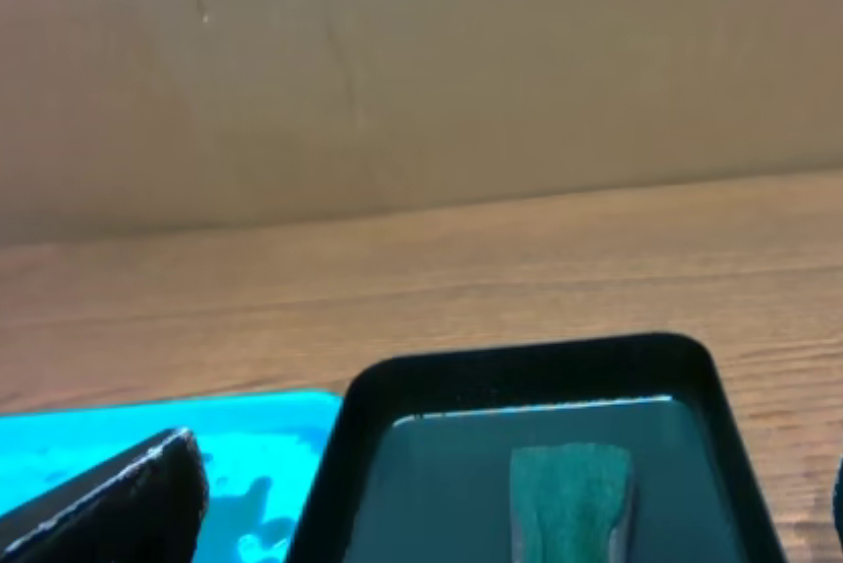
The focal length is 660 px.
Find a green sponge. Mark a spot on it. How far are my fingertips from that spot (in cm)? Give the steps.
Where the fingertips would meet: at (514, 465), depth ≈ 9.5 cm
Green sponge: at (569, 480), depth ≈ 28.7 cm
Forward = object depth - fingertip depth = 28.7 - 9.5 = 19.2 cm
Right of the fingertips ≈ 2.4 cm
Down from the fingertips ≈ 7.7 cm
Total distance = √(forward² + right² + down²) = √(19.2² + 2.4² + 7.7²) = 20.8 cm
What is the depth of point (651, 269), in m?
0.491
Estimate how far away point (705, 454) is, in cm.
31.9
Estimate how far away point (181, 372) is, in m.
0.452
